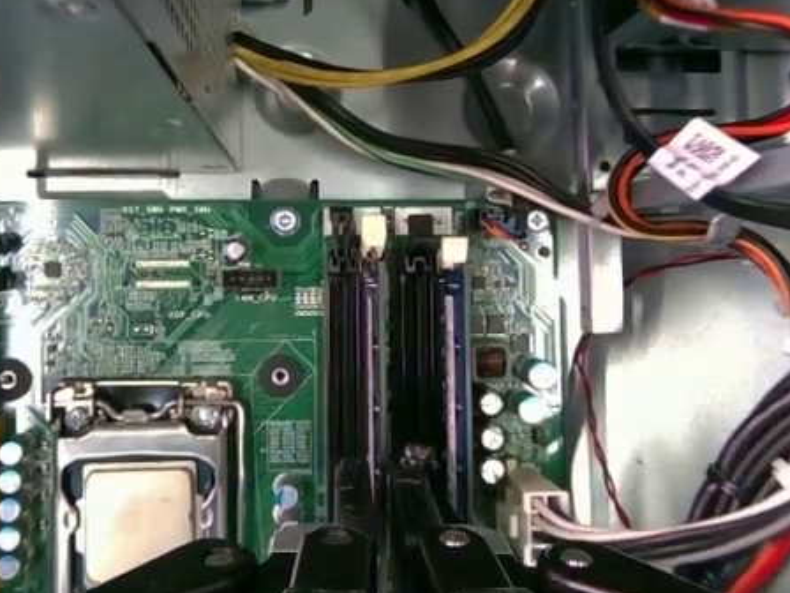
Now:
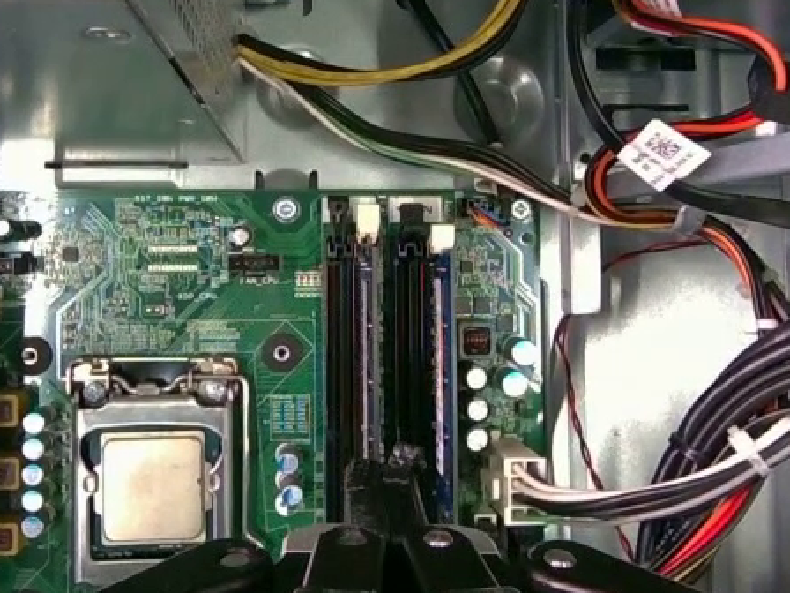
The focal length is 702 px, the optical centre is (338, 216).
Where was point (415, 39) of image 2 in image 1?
[422, 39]
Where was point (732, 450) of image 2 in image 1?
[778, 486]
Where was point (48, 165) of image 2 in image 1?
[30, 173]
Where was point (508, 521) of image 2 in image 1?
[528, 561]
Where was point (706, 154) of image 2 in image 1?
[753, 157]
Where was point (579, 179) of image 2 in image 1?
[600, 188]
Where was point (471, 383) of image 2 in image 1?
[486, 409]
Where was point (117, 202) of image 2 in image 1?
[103, 213]
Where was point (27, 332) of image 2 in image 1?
[5, 354]
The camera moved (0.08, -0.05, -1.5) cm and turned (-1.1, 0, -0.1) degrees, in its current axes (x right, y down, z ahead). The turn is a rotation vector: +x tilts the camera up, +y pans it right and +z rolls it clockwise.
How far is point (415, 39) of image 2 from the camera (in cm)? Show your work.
In image 1: (422, 39)
Lens distortion: small
Without the rotation = (422, 39) rotated by (1.1, 0, 0.1) degrees = (423, 25)
Shift in y = 25 − 39 = -14 px
Pixels from centre = 25 − 216 = -191 px
Depth = (focal length × move down − pixels from centre × move ahead) ÷ shift = (702 × (-0.05) − (-191) × (-1.5)) ÷ (-14) = (-35.1 − 286.5) ÷ (-14) = -321.6 ÷ (-14) = 23.0 cm
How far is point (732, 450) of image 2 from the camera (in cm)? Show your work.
In image 1: (778, 486)
Lens distortion: small
Without the rotation = (778, 486) rotated by (1.1, 0, 0.1) degrees = (774, 471)
Shift in x = 774 − 732 = 42 px
Pixels from centre = 774 − 338 = 436 px
Depth = (focal length × move right − pixels from centre × move ahead) ÷ shift = (702 × 0.08 − 436 × (-1.5)) ÷ 42 = (56.16 − (-654)) ÷ 42 = 710.16 ÷ 42 = 16.9 cm
